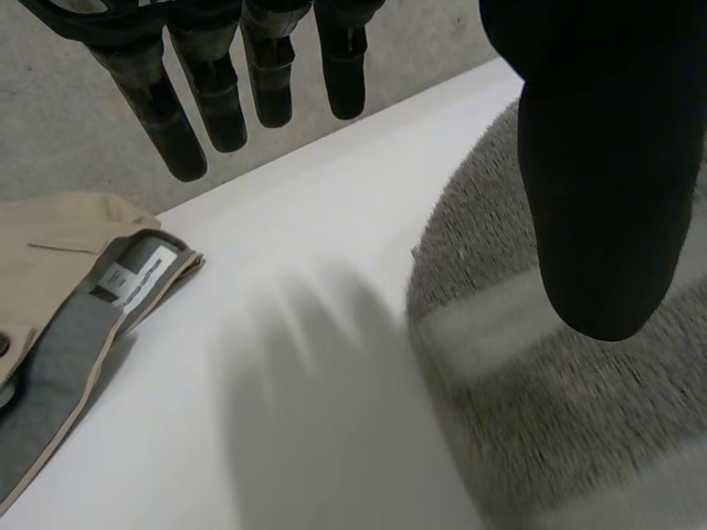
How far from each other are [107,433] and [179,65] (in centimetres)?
50.7

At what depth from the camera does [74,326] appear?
0.833 ft

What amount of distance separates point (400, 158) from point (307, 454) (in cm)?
32.2

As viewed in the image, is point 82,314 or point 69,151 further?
point 69,151

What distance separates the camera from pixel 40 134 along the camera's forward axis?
1.782ft

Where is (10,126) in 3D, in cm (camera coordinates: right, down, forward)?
(-42.4, -17.6, 53.0)

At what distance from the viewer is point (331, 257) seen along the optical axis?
0.298 meters

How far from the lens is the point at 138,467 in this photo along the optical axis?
7.63 inches

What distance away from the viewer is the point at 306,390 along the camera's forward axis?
19.9cm

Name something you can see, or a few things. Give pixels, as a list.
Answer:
- towel [552,387]

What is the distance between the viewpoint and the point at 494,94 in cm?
50.9

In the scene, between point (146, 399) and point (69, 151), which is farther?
point (69, 151)

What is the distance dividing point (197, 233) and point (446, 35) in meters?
0.509

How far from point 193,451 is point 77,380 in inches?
3.75

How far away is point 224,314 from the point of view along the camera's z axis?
0.927 feet

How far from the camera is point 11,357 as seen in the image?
0.225 m

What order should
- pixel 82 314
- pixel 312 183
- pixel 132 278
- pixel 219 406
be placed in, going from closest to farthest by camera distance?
pixel 219 406, pixel 82 314, pixel 132 278, pixel 312 183

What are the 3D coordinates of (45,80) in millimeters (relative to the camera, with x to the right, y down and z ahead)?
(-378, -231, 526)
